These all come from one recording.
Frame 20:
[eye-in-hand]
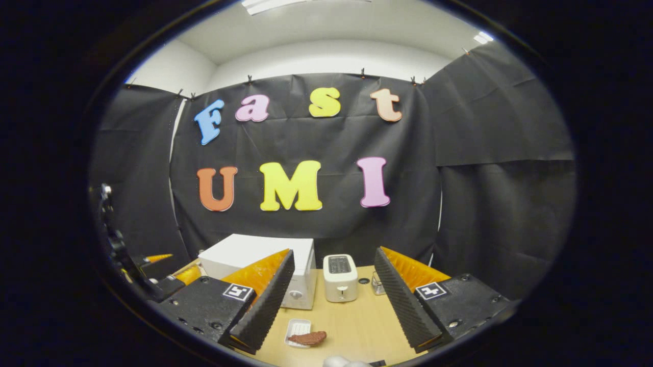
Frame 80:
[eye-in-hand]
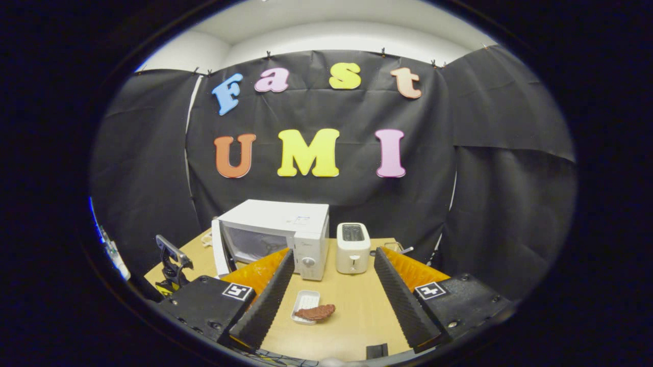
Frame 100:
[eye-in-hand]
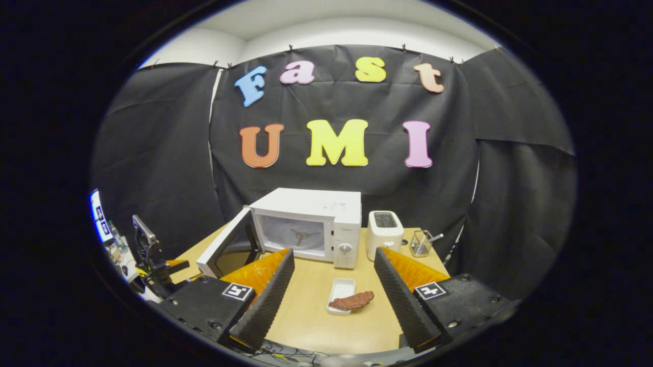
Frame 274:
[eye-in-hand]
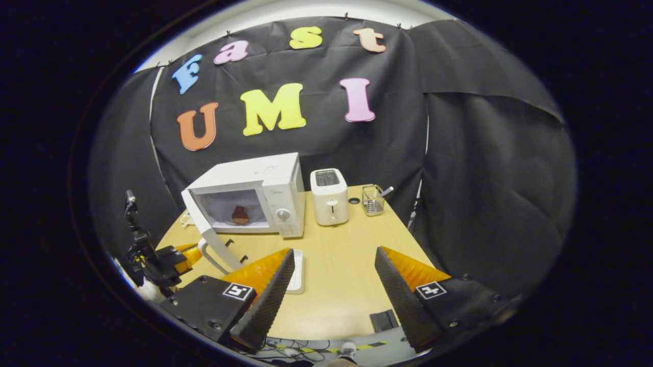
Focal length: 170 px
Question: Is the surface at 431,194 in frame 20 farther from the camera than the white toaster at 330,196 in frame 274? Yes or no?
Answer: yes

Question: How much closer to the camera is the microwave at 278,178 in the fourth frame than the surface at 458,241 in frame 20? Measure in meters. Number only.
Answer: 0.190

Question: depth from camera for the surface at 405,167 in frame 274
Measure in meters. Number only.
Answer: 0.938

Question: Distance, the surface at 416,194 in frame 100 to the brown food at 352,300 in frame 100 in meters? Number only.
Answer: 0.756

